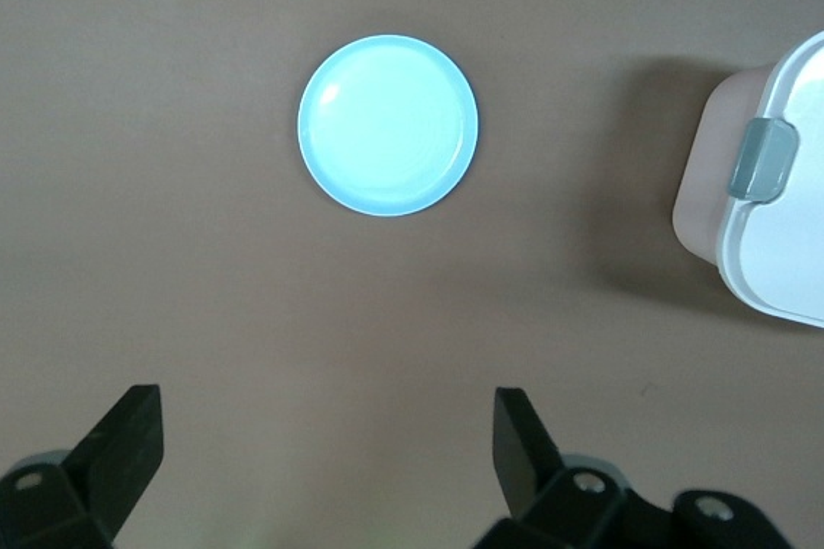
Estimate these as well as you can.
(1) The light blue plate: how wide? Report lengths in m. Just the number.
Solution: 0.184
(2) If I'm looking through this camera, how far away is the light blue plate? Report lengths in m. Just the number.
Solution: 0.591
